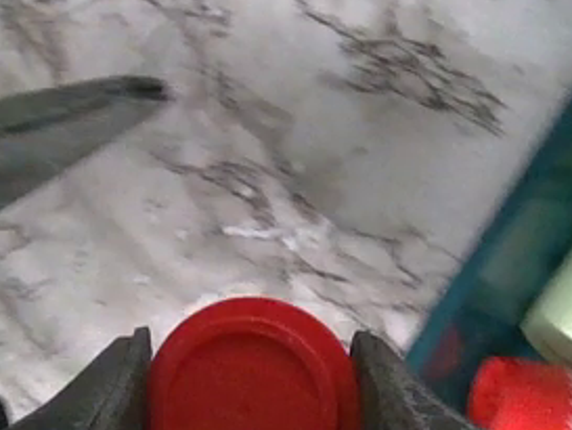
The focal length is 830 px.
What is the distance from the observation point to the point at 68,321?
0.359 meters

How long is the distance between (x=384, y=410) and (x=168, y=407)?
0.028 meters

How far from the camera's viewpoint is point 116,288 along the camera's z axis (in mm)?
348

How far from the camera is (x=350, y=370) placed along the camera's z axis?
0.127 m

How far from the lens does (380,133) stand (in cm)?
29.7

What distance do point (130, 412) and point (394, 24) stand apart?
0.737ft

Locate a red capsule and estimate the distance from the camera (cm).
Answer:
(250,410), 12.2 cm

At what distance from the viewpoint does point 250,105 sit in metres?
0.326

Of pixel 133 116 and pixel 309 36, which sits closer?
pixel 133 116

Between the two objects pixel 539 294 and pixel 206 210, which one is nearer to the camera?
pixel 539 294

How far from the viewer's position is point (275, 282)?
31.0cm

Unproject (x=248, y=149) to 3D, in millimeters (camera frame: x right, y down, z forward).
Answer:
(-15, -25, 324)

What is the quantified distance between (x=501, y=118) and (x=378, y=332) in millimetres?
83

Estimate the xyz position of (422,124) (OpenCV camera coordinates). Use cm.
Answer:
(4.7, -3.1, 28.9)

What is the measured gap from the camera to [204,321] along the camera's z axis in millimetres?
126

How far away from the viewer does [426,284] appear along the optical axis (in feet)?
0.921

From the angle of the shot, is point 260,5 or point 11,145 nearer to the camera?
point 11,145

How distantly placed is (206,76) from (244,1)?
3.3 cm
